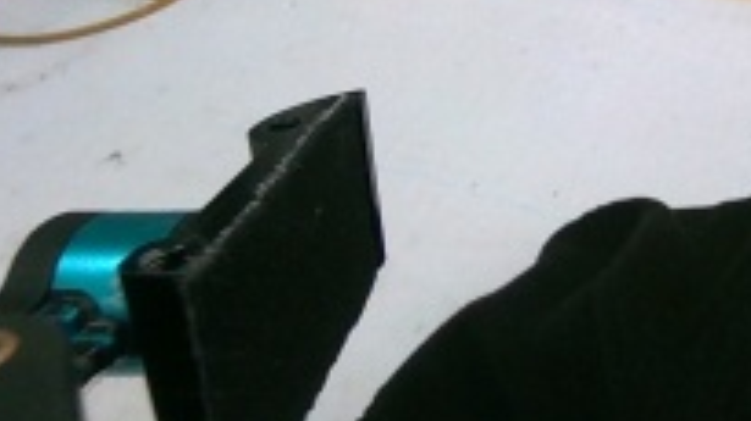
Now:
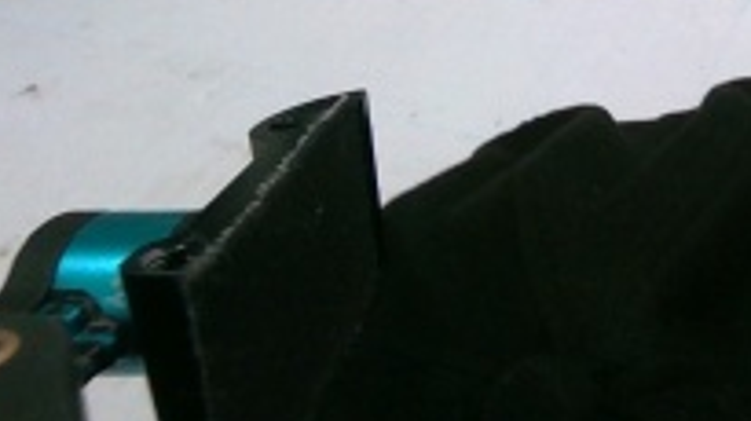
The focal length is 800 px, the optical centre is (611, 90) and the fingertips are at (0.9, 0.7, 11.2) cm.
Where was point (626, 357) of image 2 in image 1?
out of view
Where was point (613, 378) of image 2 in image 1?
out of view
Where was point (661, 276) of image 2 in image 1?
[737, 415]
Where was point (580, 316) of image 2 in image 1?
out of view
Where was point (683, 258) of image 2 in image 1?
out of view
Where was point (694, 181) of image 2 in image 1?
out of view
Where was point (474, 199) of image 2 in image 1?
[555, 318]
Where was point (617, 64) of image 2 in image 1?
[669, 132]
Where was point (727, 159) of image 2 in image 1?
out of view
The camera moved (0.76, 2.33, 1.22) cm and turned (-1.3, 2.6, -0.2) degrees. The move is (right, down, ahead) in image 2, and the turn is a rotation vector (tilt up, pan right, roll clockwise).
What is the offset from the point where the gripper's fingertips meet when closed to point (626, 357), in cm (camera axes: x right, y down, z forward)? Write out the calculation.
In image 1: out of view, so can't triangulate
Estimated depth ≈ 12.2 cm
Right of the camera = (x - centre x) × depth / focal length = (626 - 611) × 12.2 / 800 = 0.2 cm
Down from the camera = (y - centre y) × depth / focal length = (357 - 90) × 12.2 / 800 = 4.1 cm
Offset = (right, down, depth) - fingertips = (0.2, 4.1, 12.2) - (0.9, 0.7, 11.2) = (-0.7, 3.4, 1.0) cm
If I closed now, would that point be between the fingertips? no
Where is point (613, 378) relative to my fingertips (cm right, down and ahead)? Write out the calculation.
In image 1: out of view, so can't triangulate
Estimated depth ≈ 12.1 cm
Right of the camera = (x - centre x) × depth / focal length = (613 - 611) × 12.1 / 800 = 0.0 cm
Down from the camera = (y - centre y) × depth / focal length = (378 - 90) × 12.1 / 800 = 4.4 cm
Offset = (right, down, depth) - fingertips = (0.0, 4.4, 12.1) - (0.9, 0.7, 11.2) = (-0.9, 3.7, 0.9) cm
If I closed now, would that point be between the fingertips? no
